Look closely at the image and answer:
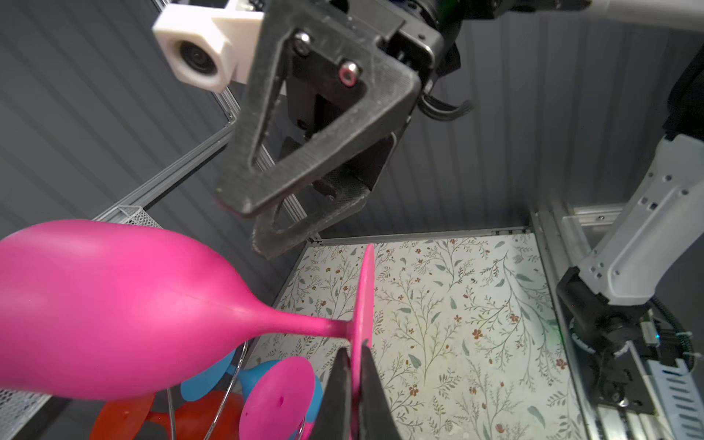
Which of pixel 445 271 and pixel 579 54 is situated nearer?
pixel 579 54

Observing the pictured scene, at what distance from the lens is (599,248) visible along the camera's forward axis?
1.112 feet

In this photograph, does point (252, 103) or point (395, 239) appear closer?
point (252, 103)

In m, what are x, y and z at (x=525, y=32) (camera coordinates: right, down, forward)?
(0.305, -0.309, 0.434)

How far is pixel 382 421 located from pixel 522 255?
2.125ft

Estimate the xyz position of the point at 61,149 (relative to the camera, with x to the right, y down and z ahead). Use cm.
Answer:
(-50.9, -11.6, 43.2)

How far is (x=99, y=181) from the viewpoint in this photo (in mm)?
470

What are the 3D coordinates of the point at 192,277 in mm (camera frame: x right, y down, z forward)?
(-74, 25, 114)

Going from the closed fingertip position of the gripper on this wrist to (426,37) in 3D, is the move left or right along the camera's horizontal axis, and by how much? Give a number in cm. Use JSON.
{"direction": "right", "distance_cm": 3.1}

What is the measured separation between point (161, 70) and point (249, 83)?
70.2 centimetres

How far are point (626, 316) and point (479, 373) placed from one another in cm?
23.0

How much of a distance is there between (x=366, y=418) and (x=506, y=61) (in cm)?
59.5

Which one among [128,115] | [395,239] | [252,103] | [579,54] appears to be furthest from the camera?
[395,239]

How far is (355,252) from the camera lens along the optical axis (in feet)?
2.66

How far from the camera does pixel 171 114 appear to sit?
0.60 metres

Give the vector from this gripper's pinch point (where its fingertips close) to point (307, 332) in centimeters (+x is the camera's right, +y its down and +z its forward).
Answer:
(-2.1, 0.0, 2.4)

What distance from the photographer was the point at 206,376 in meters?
0.26

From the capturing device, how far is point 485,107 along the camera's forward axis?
1.725ft

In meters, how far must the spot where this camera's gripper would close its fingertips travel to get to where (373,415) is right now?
0.03

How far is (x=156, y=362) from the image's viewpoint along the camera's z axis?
10.3 centimetres

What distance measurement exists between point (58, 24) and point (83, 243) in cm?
63.4

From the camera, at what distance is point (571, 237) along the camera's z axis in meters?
0.56

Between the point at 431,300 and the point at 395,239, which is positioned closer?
the point at 431,300

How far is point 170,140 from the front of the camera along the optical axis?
1.924 ft

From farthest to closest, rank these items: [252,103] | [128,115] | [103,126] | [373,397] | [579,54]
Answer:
[128,115] → [103,126] → [579,54] → [252,103] → [373,397]

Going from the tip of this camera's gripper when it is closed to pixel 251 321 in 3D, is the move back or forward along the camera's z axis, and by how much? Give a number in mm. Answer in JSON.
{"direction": "forward", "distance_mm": 24}
